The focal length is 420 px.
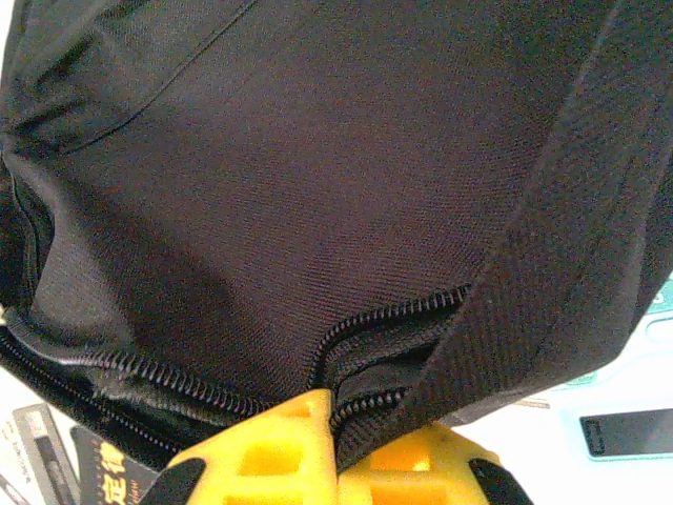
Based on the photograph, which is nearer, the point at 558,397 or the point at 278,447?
the point at 278,447

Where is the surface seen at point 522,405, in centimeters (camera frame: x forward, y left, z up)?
(24.0, -10.8, -8.7)

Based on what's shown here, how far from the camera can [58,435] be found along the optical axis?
16.80 inches

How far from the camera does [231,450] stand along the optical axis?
66 mm

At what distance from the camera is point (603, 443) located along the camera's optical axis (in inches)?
8.22

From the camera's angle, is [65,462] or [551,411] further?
[65,462]

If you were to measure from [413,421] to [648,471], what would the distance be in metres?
0.208

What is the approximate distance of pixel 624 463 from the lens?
0.206 m

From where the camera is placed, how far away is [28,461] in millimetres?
448

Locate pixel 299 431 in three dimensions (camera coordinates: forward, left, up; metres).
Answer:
(0.072, 0.007, -0.030)

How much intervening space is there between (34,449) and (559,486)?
1.665ft

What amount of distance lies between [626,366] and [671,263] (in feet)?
0.356

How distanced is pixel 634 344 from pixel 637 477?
0.220 ft

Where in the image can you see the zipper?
(388, 317)

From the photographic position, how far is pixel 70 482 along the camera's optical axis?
41.3cm

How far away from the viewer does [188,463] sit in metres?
0.062

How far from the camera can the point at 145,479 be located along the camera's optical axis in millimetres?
346

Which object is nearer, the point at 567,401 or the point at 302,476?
the point at 302,476
